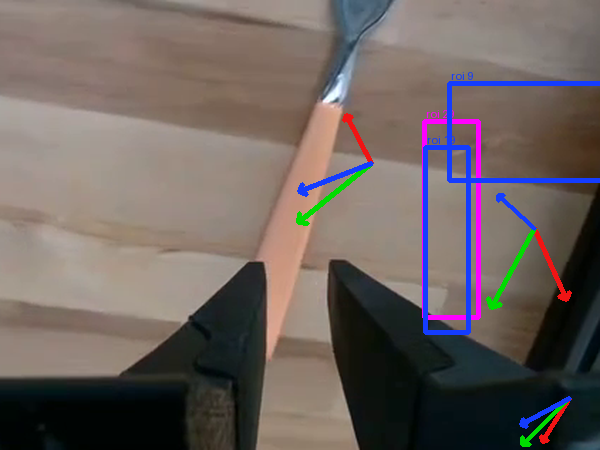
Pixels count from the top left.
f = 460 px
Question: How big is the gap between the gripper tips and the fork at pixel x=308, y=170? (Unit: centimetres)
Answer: approx. 8.8 centimeters

